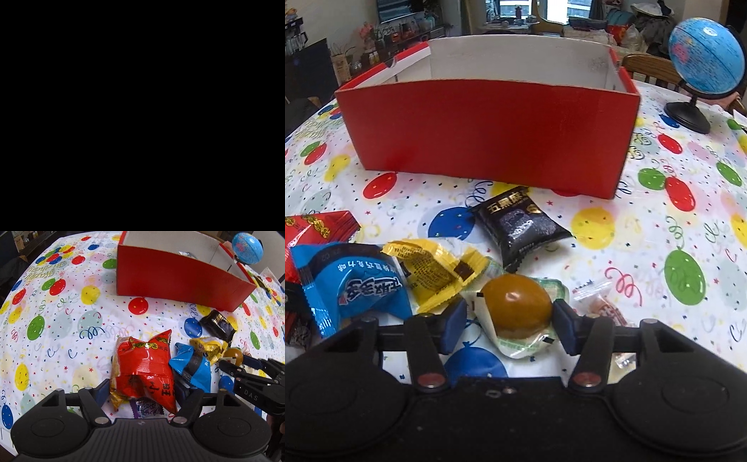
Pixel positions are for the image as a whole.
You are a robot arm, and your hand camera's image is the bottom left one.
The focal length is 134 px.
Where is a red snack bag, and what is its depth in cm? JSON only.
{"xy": [144, 368], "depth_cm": 12.0}
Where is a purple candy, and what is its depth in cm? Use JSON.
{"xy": [146, 409], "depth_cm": 16.4}
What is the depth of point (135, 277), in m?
0.195
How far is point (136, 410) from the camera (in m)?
0.165
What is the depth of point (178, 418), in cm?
6.2
